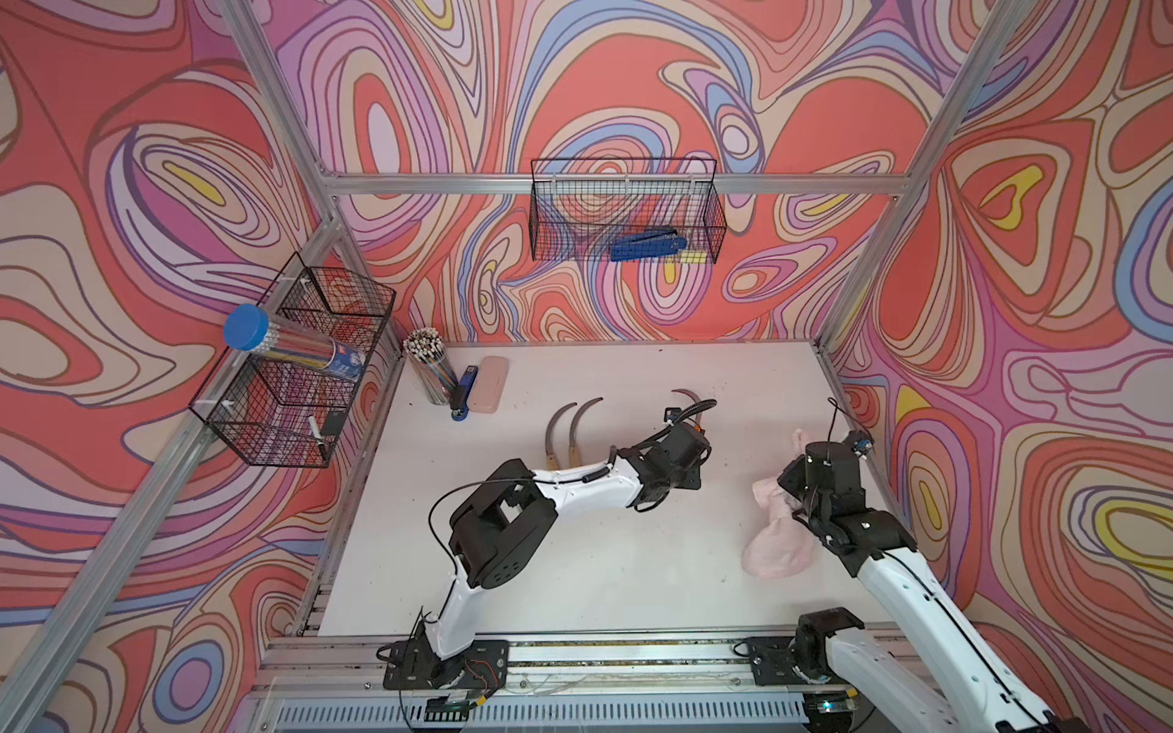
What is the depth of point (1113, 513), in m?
0.575
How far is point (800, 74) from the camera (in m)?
0.797
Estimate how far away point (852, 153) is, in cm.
89.8
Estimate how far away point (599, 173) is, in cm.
91.9
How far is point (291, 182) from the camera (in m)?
0.840
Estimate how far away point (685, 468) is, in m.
0.729
